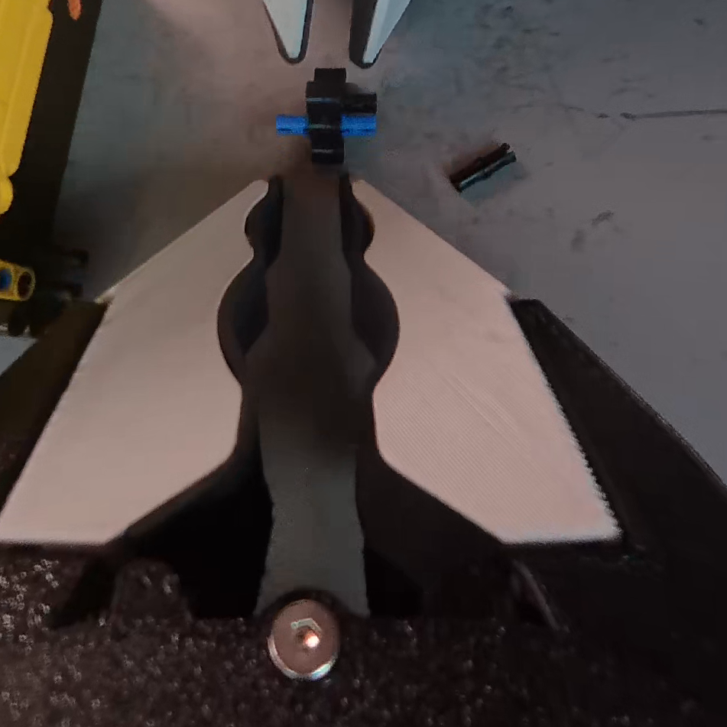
> I'm checking: pixel (x=298, y=183) further than 8 cm from the camera?
Yes
> Does pixel (x=650, y=360) lie beyond 27 cm of the camera?
No
> Using depth, how far is pixel (x=707, y=521) from pixel (x=650, y=360)?
Approx. 8.4 cm
